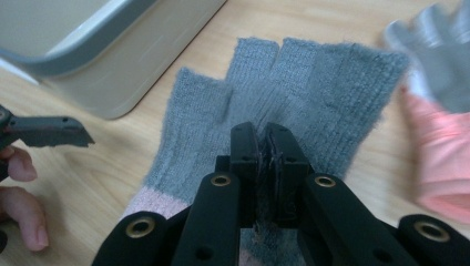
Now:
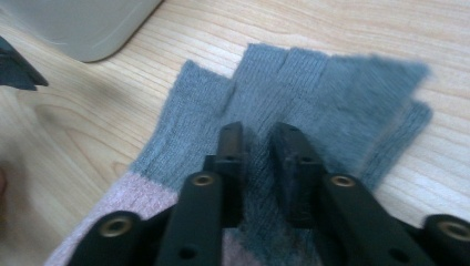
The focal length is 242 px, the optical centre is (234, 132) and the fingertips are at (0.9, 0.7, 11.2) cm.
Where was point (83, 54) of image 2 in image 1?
[107, 115]
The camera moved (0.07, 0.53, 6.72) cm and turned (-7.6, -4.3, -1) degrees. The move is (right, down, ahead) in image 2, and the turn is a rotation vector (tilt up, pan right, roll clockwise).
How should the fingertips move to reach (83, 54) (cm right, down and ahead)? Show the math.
In image 1: (107, 115)
Lens distortion: small
Without the rotation = (107, 115) rotated by (7.6, 4.3, 1) degrees = (128, 81)
Shift in x = 128 - 83 = 45 px
Pixels from centre = 128 - 234 = -106 px
Depth = (focal length * move right - pixels from centre * move ahead) / shift = (242 * 0.07 - (-106) * 6.72) / 45 = (16.94 - (-712.32)) / 45 = 729.26 / 45 = 16.2 cm
Right of the camera = (x - centre x) * depth / focal length = (83 - 234) * 16.2 / 242 = -10.1 cm
Down from the camera = (y - centre y) * depth / focal length = (54 - 132) * 16.2 / 242 = -5.2 cm
Offset = (right, down, depth) - fingertips = (-10.1, -5.2, 16.2) - (0.9, 0.7, 11.2) = (-11.0, -5.9, 5.0) cm
Between the fingers? no
